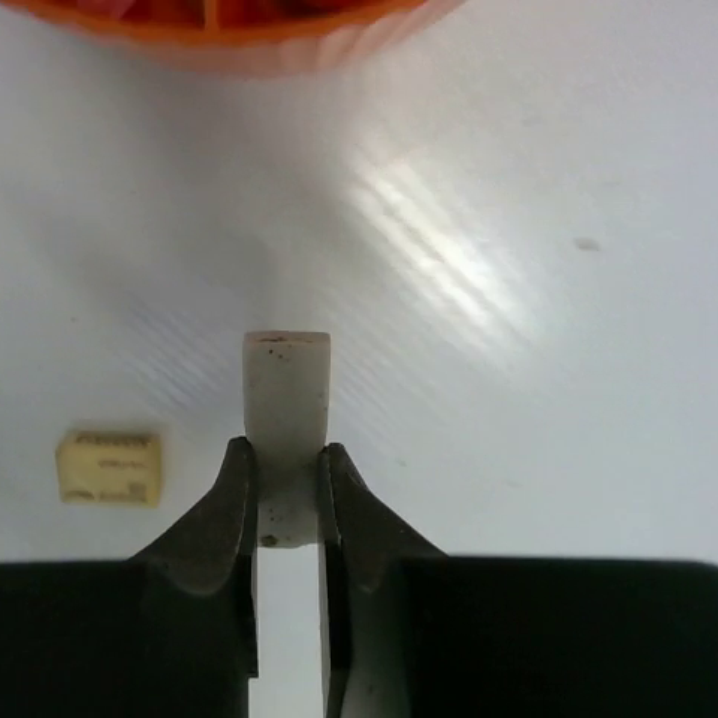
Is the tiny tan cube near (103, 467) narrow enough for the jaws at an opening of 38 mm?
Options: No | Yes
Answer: Yes
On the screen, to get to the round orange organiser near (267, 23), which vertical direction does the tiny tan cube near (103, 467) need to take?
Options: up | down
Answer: up
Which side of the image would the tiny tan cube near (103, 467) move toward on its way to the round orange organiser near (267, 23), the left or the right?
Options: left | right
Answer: right
